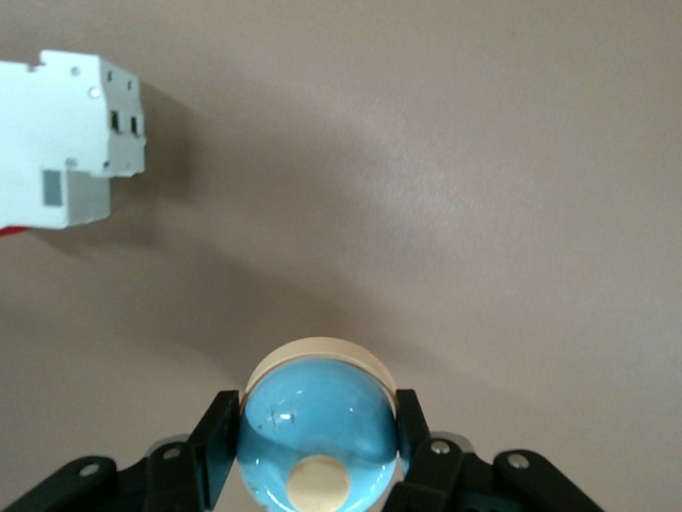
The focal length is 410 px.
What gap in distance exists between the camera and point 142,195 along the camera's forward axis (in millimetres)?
196

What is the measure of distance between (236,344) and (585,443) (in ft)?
0.684

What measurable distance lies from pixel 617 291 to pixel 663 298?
0.027 meters

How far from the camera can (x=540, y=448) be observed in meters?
0.238

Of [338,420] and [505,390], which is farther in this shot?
[505,390]

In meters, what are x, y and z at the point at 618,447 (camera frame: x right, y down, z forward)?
(0.162, 0.112, 0.240)

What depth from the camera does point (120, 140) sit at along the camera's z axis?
0.169 meters

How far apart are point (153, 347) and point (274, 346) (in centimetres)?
6.2

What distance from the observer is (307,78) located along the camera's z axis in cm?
19.0

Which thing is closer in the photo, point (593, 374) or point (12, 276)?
point (12, 276)

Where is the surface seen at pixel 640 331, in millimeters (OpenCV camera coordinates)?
(164, 41, 225)

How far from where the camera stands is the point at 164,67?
0.185m

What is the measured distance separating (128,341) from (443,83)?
0.664 ft

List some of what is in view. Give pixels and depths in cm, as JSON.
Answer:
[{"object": "breaker", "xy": [70, 139], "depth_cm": 15.8}, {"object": "blue bell", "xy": [318, 437], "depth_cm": 13.3}]

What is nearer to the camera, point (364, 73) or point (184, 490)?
point (184, 490)

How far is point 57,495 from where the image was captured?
0.311 feet

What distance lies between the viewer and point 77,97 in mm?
155

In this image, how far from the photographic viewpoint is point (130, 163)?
0.180 m
